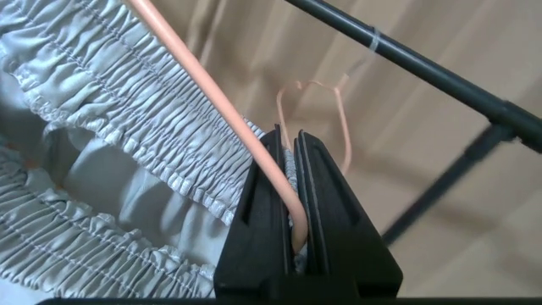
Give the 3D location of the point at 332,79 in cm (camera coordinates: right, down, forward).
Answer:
(13.4, -16.0, 58.8)

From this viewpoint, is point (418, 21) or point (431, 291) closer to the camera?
point (418, 21)

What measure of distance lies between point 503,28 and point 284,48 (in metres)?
0.384

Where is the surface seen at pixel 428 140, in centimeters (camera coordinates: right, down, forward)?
(31.7, -2.8, 54.8)

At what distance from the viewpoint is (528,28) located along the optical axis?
0.410 m

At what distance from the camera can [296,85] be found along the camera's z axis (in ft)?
2.092

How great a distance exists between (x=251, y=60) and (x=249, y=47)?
2.9cm

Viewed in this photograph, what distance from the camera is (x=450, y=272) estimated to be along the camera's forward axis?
24.29 inches

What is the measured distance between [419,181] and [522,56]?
0.275 metres

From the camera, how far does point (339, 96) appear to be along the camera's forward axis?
59.6cm

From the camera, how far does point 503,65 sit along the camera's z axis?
0.438 meters

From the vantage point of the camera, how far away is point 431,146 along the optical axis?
1.803ft

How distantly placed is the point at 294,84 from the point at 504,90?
1.260 ft

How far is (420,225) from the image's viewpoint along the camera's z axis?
61.9cm

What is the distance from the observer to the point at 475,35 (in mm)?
446

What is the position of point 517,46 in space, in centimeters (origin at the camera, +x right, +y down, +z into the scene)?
(38.3, -16.8, 42.3)

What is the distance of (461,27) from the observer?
0.450 meters

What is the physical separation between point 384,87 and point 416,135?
0.385 ft

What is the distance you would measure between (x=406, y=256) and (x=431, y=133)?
0.303 metres
